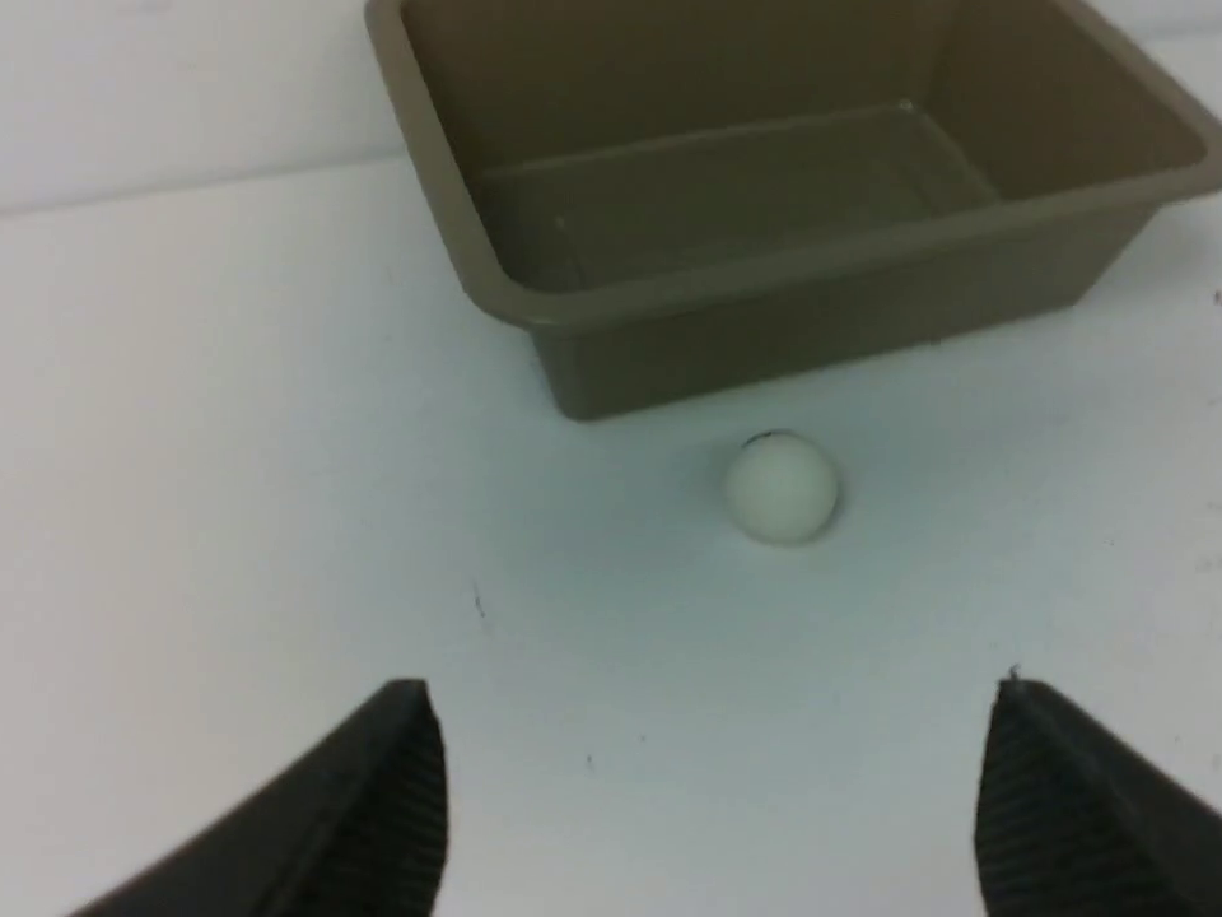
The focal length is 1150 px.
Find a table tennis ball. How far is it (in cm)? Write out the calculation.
Location: (779, 475)
Edge pixels: (731, 464), (831, 514)
Span in the image = sqrt((831 - 731)**2 + (514 - 464)**2) = 112 px
True span ~ 4.0 cm
Distance from the camera = focal length * true span / span in the image = 1150 * 4.0 / 112 = 41.1 cm
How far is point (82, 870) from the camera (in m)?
0.321
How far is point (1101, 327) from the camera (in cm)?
50.6
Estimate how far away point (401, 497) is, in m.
0.411
